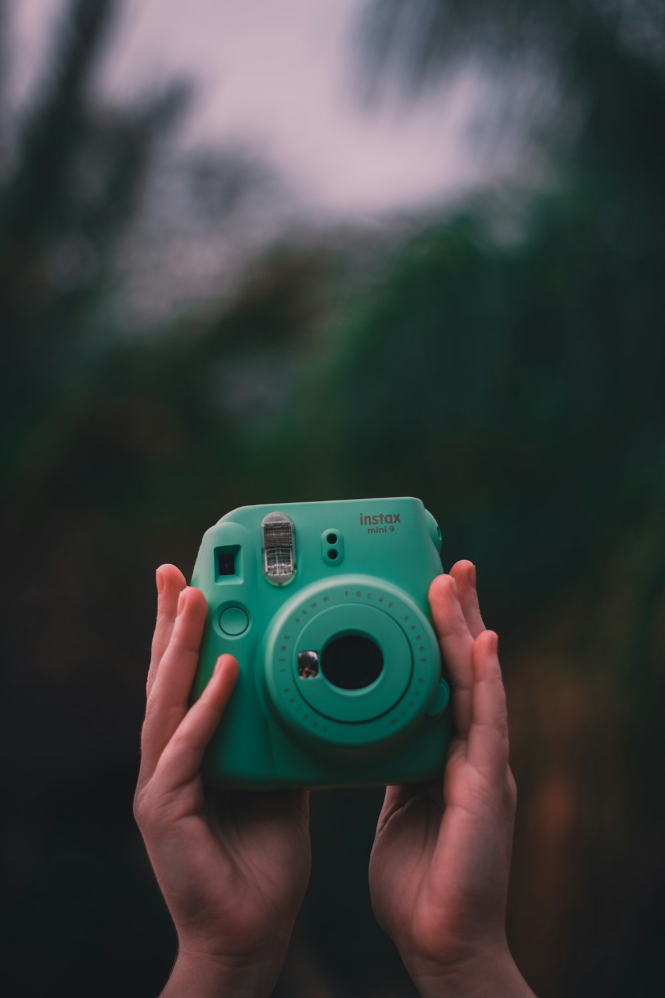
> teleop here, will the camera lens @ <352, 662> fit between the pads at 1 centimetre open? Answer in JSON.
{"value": false}
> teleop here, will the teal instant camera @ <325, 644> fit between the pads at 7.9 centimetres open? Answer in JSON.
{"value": false}
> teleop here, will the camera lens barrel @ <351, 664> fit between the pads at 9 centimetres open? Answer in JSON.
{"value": true}
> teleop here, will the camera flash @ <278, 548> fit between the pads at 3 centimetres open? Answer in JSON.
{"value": true}
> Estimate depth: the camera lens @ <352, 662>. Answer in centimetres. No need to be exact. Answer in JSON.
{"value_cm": 38}
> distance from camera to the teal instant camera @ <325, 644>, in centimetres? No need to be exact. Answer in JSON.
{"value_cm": 37}
